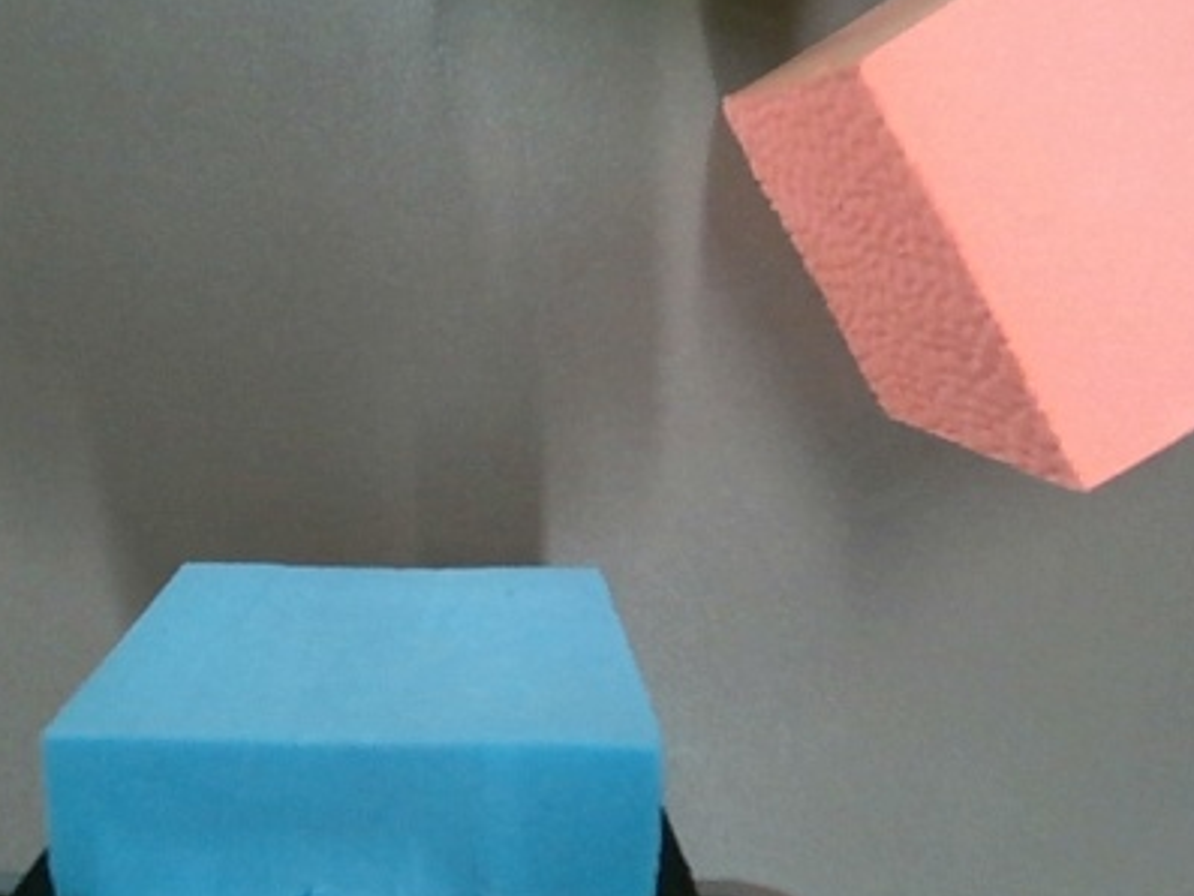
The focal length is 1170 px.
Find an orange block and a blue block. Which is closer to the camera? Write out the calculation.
Orange block: pixel (1087, 184), depth ≈ 13.4 cm
Blue block: pixel (359, 795), depth ≈ 11.0 cm
Depths: 11.0 < 13.4
Closer to the camera: blue block
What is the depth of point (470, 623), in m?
0.143
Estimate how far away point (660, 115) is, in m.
0.189
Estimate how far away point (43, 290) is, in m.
0.188
